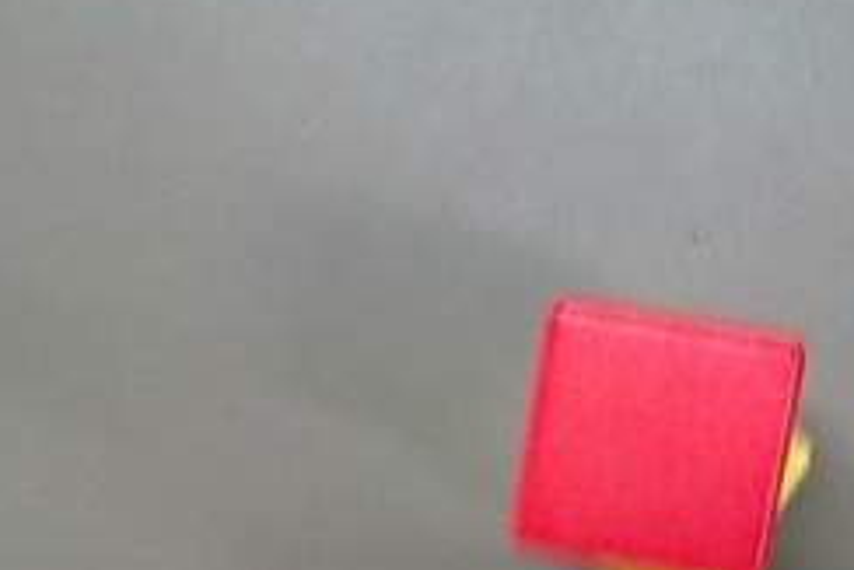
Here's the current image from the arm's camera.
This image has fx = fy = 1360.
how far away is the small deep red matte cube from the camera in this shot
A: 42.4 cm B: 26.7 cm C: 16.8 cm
B
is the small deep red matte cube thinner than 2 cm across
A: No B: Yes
A
